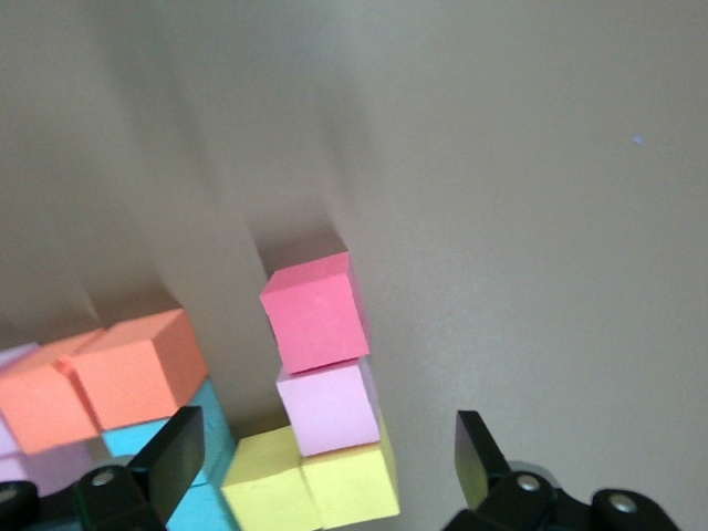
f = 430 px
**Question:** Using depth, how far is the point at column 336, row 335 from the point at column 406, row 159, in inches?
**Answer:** 5.4 in

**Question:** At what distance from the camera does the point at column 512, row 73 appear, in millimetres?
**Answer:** 296 mm

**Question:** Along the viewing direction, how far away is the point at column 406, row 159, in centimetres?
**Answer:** 31.2 cm

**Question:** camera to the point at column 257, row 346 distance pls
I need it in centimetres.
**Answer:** 35.4 cm

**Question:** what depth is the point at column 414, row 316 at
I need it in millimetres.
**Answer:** 345 mm

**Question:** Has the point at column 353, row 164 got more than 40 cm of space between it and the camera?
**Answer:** no

